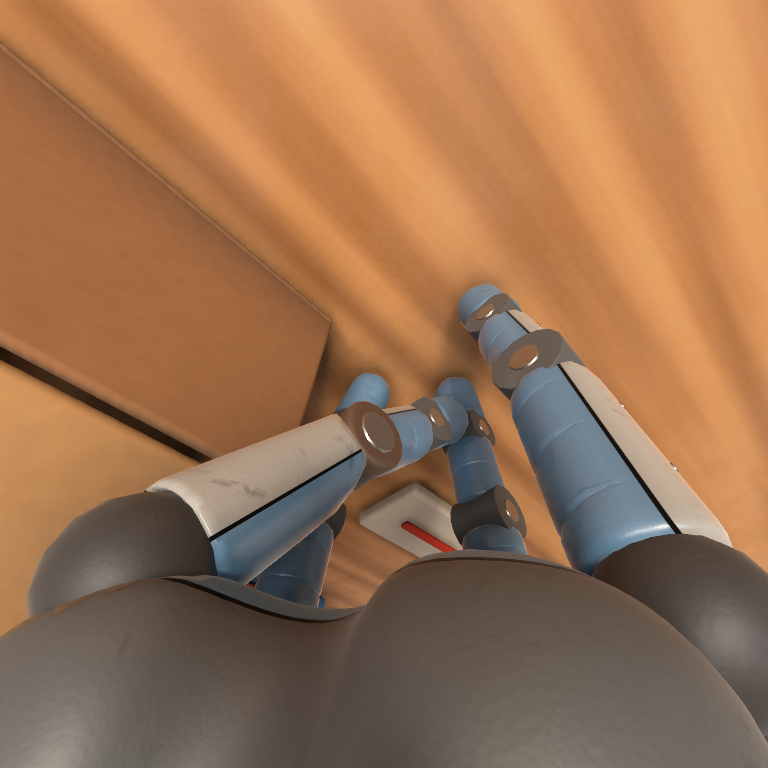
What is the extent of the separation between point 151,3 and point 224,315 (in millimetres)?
98

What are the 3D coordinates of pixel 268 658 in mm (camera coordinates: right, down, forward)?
(-14, 33, 44)

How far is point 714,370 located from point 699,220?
8.8 centimetres

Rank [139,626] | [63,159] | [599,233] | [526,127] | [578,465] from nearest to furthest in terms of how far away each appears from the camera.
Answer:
1. [139,626]
2. [578,465]
3. [63,159]
4. [526,127]
5. [599,233]

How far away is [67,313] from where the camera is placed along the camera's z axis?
83mm

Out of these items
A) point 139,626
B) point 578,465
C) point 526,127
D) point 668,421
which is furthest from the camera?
point 668,421

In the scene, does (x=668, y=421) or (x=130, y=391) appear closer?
(x=130, y=391)

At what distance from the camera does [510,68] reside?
0.119 metres

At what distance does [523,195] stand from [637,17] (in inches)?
2.15

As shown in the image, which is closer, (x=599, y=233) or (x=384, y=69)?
(x=384, y=69)

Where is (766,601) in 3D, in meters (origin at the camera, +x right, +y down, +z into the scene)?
(0.044, 0.025, 0.041)

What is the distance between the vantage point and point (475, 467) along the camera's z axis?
0.491 feet

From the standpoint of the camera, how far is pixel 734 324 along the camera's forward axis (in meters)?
0.173

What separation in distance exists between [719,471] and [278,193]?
31.3cm

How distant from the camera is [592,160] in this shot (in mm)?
134

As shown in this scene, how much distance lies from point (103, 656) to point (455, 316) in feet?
0.538

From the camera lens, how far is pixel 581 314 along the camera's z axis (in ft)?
0.564

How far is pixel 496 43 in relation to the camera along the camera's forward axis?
0.115 m

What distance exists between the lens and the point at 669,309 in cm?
16.9

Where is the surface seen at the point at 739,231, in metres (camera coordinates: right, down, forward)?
(0.146, -0.063, 0.147)

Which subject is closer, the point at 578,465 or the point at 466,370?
the point at 578,465

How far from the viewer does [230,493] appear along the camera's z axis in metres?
0.061

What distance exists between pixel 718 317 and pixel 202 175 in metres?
0.238
